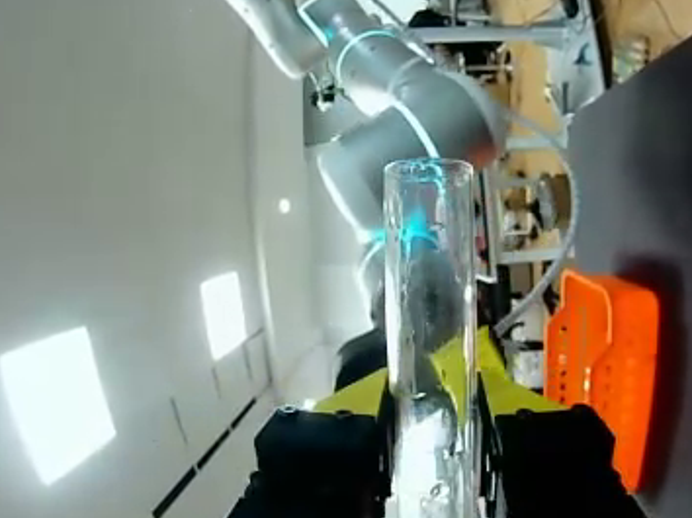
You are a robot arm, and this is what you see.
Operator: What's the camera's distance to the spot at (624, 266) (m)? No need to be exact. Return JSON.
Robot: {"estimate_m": 0.4}
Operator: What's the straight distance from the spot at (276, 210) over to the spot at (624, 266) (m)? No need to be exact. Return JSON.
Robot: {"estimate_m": 4.2}
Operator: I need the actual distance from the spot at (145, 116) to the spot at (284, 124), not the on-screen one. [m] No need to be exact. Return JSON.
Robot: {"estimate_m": 2.5}
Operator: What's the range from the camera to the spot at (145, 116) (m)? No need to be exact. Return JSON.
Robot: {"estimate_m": 2.3}
